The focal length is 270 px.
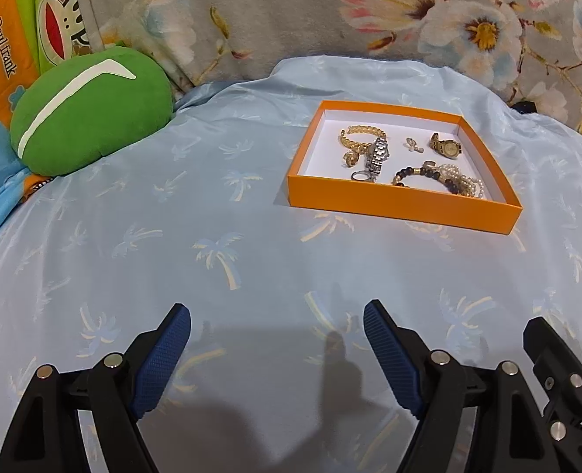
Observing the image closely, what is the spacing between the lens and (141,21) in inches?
13.46

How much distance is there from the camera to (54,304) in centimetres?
15.5

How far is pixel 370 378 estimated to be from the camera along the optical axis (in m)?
0.12

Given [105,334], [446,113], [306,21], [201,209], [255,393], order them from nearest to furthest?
1. [255,393]
2. [105,334]
3. [201,209]
4. [446,113]
5. [306,21]

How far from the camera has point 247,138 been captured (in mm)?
332

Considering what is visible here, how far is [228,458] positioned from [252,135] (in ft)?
1.13

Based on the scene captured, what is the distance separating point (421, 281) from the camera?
162 millimetres

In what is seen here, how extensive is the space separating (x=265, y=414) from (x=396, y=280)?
4.47 inches

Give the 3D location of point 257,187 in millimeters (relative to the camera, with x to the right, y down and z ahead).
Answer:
(-32, -47, 253)

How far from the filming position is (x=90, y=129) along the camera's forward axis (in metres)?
0.33

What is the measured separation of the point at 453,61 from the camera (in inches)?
13.30

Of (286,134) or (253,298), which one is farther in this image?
(286,134)

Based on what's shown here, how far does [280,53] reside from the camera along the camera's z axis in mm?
405

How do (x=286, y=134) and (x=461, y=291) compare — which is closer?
(x=461, y=291)

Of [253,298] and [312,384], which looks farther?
[253,298]

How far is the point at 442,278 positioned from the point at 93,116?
52.7 centimetres

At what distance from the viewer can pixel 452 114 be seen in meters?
0.30

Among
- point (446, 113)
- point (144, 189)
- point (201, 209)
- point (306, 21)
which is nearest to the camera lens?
point (201, 209)

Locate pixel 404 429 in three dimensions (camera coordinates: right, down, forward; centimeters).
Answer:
(5.7, 9.4, 9.7)

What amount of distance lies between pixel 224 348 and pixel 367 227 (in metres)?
0.14

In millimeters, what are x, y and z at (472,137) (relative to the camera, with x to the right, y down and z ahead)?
(229, -121, 263)

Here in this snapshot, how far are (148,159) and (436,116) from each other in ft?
1.32

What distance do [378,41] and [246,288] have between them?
0.45m
